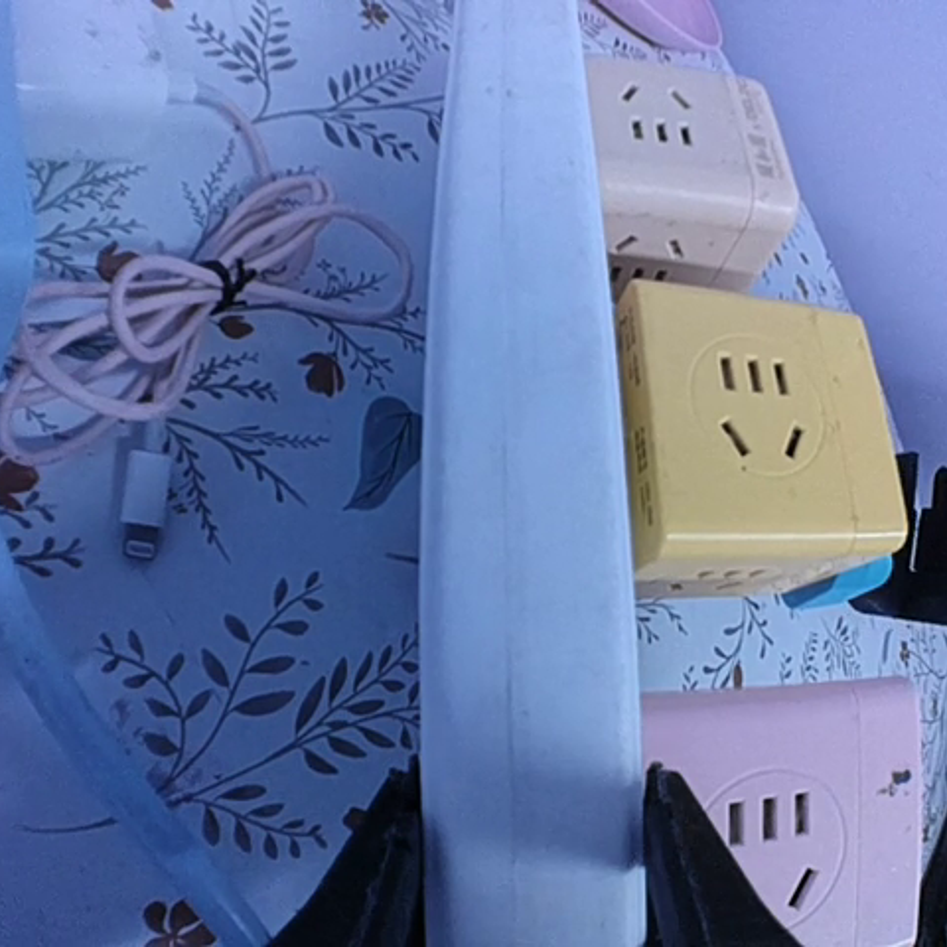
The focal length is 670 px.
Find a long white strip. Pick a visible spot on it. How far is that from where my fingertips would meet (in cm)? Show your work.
Where the fingertips would meet: pixel (536, 804), depth ~ 9.4 cm
Long white strip: pixel (529, 646), depth ~ 8.4 cm
Forward = object depth - fingertip depth = 8.4 - 9.4 = -1.0 cm
Right of the fingertips ~ -0.1 cm
Down from the fingertips ~ -2.9 cm
Distance = sqrt(forward**2 + right**2 + down**2) = sqrt((-1.0)**2 + (-0.1)**2 + (-2.9)**2) = 3.1 cm
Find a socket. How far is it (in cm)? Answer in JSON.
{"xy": [701, 198], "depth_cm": 14.5}
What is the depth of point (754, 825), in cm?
9.9
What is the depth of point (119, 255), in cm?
12.6
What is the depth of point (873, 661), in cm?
33.5
